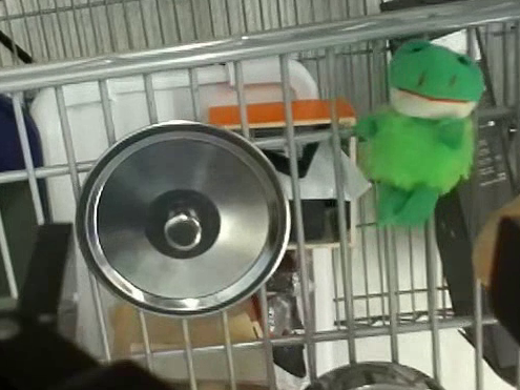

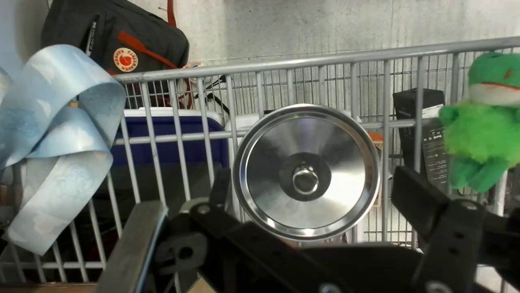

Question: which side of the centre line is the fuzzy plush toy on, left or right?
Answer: right

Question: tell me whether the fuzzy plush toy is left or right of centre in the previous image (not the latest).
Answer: right

